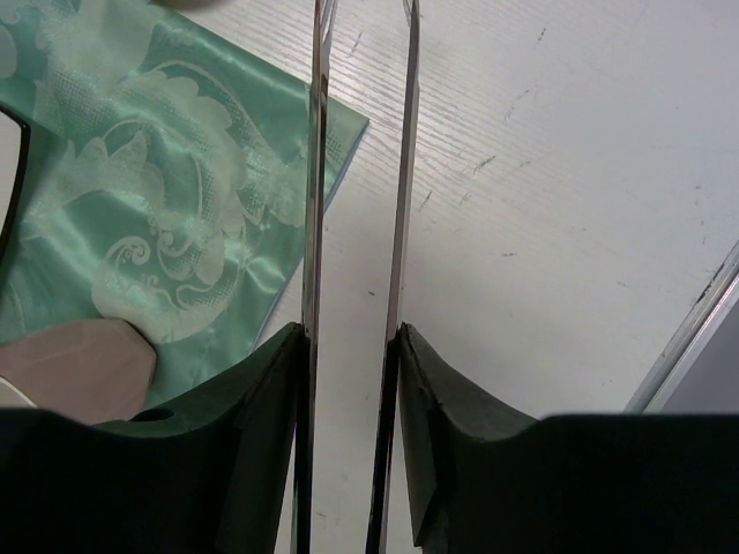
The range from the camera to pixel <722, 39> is 26 cm.
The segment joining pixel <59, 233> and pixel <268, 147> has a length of 15 cm.
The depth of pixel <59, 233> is 30 cm.
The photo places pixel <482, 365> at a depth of 31 cm.
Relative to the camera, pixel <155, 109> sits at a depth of 28 cm.
